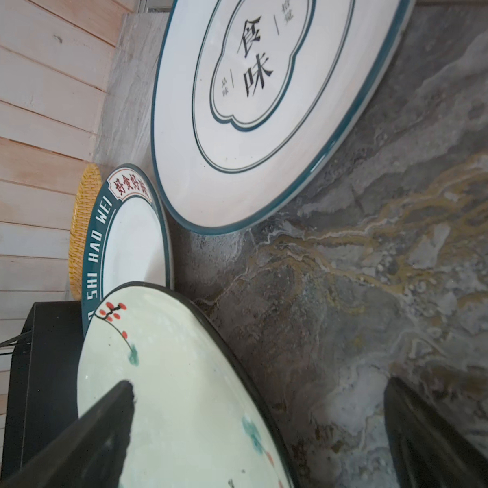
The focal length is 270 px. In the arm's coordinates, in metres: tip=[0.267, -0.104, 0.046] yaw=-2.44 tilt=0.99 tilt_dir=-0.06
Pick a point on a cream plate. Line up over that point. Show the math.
Cream plate: pixel (182, 401)
Going straight down, the gripper lands at: (317, 371)
Offset right in the image: about -0.079 m
Offset up in the image: about -0.027 m
Image right, in the arm's axes = (cos(yaw), sin(yaw)) = (cos(-2.44), sin(-2.44)) = (-0.764, -0.645)
Image up, in the arm's axes = (-sin(yaw), cos(yaw)) = (0.645, -0.764)
Move = offset right * image right + offset up * image up = -0.079 * (-0.764, -0.645) + (-0.027) * (0.645, -0.764) = (0.043, 0.072) m
New position = tip + move = (0.267, -0.104) + (0.043, 0.072) = (0.310, -0.032) m
Distance to move = sqrt(0.043^2 + 0.072^2) = 0.084 m
Lined up already (within 0.02 m)? 0.084 >= 0.02, so no
